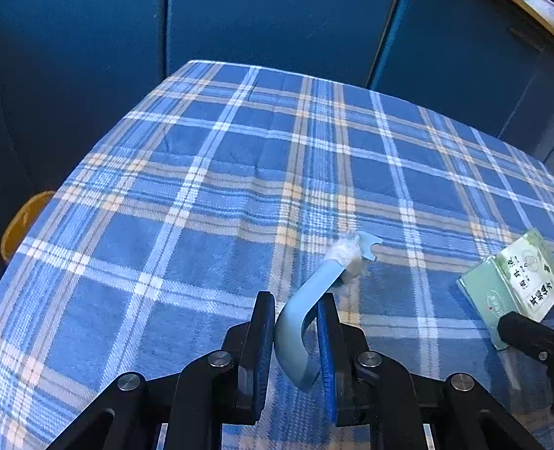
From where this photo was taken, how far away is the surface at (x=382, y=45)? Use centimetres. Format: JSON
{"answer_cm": 46.2}
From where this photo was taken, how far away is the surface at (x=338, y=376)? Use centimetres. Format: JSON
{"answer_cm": 6.9}
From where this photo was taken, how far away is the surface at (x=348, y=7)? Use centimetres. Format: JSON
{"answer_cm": 39.6}
